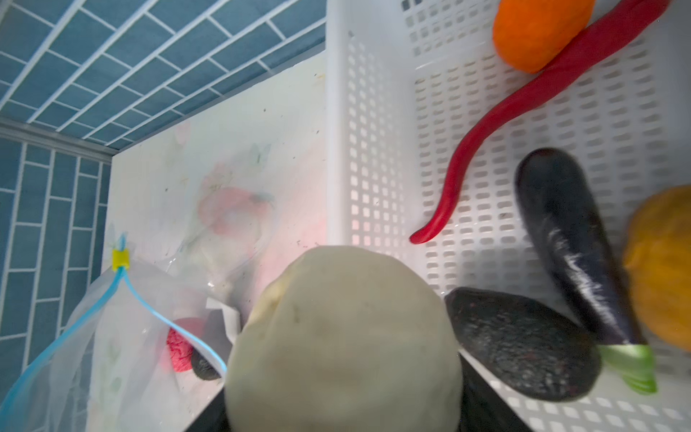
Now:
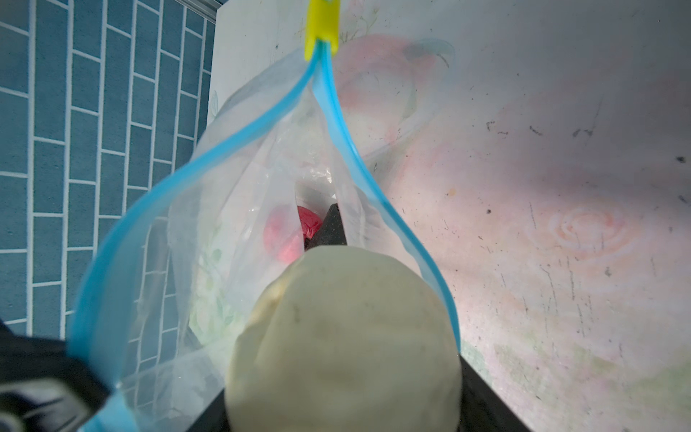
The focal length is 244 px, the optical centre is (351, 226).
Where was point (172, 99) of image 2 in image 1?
[62, 237]
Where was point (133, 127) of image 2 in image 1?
[11, 274]
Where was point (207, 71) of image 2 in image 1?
[103, 204]
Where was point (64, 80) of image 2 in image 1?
out of view
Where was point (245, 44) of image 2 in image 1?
[140, 186]
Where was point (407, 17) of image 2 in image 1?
[249, 178]
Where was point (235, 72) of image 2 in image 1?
[131, 207]
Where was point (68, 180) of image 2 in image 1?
out of view
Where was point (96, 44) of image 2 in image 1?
out of view
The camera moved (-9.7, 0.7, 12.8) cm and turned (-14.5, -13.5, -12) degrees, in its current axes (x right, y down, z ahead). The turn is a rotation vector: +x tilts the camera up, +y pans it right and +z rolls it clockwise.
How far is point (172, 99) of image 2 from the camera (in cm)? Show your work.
In image 1: (62, 237)
Lens distortion: small, but non-square pixels can throw off triangulation
Estimated depth ≈ 55.1 cm
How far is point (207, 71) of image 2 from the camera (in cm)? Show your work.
In image 1: (103, 204)
Lens distortion: small, but non-square pixels can throw off triangulation
Estimated depth ≈ 59.1 cm
